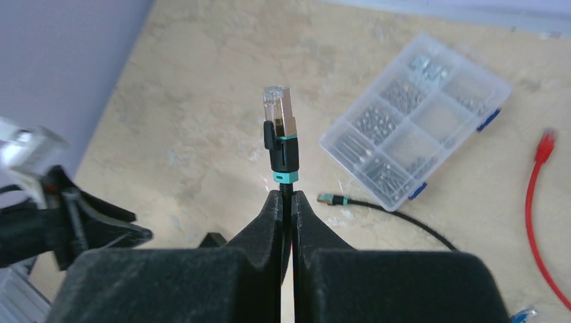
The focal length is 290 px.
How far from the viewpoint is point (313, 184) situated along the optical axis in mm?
433

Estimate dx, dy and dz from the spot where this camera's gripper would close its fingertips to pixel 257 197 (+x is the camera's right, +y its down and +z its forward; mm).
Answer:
(-50, 24, 311)

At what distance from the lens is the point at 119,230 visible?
342 mm

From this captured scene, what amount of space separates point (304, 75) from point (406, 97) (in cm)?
17.0

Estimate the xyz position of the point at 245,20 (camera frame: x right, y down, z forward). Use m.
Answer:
(-0.084, -0.266, 0.533)

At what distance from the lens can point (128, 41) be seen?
2.151 feet

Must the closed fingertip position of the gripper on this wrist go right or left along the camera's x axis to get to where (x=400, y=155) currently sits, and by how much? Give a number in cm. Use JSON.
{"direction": "right", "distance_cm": 13.8}

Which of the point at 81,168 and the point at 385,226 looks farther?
the point at 81,168

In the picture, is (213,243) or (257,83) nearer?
(213,243)

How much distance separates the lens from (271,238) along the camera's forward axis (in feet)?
0.280

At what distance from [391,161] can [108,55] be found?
0.629 meters

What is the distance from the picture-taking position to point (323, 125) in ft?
1.461

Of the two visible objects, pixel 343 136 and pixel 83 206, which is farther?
pixel 343 136

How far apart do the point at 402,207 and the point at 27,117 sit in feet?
2.228

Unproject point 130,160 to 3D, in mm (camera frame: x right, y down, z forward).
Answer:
(-312, -10, 564)

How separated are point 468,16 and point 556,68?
0.419ft

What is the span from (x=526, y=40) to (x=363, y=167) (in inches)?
10.56

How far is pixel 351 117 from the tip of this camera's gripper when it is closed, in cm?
27.1

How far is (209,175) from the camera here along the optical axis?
49.7 cm

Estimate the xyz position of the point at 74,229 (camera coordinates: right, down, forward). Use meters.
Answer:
(-0.228, 0.067, 0.304)

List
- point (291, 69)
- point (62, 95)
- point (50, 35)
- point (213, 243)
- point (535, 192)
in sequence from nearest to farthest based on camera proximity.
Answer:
point (535, 192) → point (213, 243) → point (291, 69) → point (50, 35) → point (62, 95)

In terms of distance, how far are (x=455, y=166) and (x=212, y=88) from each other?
1.350 ft

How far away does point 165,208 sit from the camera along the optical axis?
516 mm

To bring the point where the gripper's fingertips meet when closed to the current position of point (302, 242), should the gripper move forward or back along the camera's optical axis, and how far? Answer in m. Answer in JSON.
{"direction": "back", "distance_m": 0.066}

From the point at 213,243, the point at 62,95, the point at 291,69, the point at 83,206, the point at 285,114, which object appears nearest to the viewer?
the point at 285,114

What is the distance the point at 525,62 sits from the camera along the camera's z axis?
37.0 cm

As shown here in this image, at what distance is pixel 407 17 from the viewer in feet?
1.418
